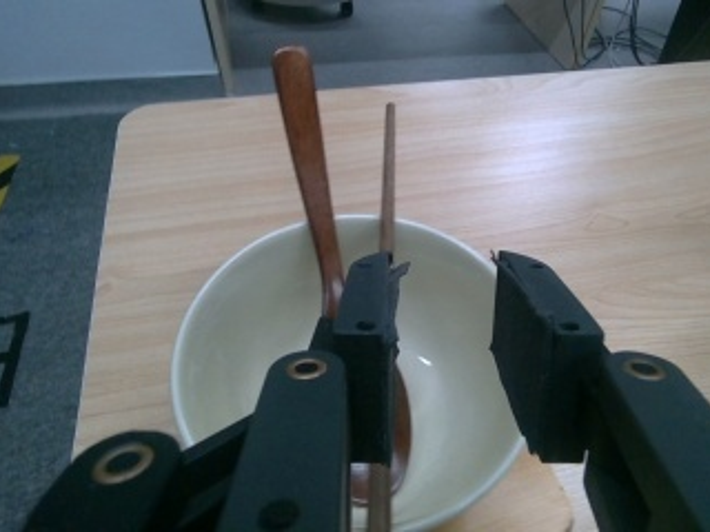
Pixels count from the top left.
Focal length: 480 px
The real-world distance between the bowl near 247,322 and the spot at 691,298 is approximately 244 millimetres.
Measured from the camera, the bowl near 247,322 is 192 millimetres away.
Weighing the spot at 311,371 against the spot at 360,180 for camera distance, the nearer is the spot at 311,371.
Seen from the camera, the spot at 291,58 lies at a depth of 198 millimetres.
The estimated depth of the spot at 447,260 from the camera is 196 millimetres.
